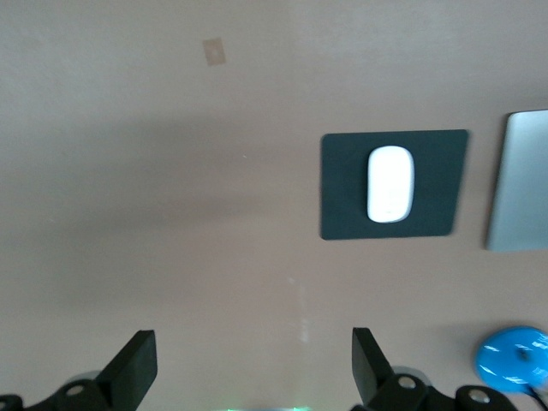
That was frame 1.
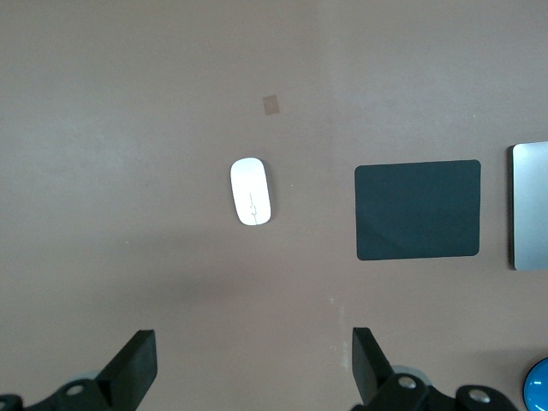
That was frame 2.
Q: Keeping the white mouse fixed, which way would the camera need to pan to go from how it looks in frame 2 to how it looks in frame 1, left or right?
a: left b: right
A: a: left
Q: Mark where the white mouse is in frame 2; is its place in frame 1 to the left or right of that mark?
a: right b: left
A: a: right
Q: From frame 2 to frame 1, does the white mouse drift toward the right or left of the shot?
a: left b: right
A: b: right
